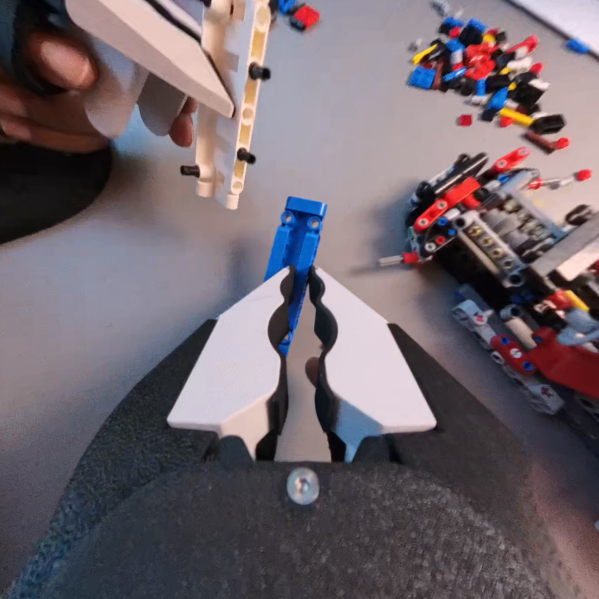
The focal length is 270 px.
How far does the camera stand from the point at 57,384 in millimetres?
177

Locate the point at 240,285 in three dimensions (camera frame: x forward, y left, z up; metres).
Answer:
(0.185, 0.039, 0.009)

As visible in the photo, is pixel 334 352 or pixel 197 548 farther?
pixel 334 352

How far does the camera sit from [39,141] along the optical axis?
16.0 centimetres

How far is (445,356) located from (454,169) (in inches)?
4.70

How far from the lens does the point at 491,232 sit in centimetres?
14.4

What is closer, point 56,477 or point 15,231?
point 56,477

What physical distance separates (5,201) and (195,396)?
22.8 cm

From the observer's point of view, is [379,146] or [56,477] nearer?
[56,477]

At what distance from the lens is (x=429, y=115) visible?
0.21 metres

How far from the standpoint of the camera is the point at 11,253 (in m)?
0.20

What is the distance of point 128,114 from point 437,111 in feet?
0.70

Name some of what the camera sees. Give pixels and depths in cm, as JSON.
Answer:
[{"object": "grey table", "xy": [120, 285], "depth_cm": 19.0}, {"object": "half-built vehicle", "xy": [522, 272], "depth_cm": 12.6}]

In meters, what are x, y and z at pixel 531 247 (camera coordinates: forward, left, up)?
(0.127, -0.111, 0.025)

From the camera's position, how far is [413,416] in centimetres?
6.5

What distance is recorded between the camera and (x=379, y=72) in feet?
0.72

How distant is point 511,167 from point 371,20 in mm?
186

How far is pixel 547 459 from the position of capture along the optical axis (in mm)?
149
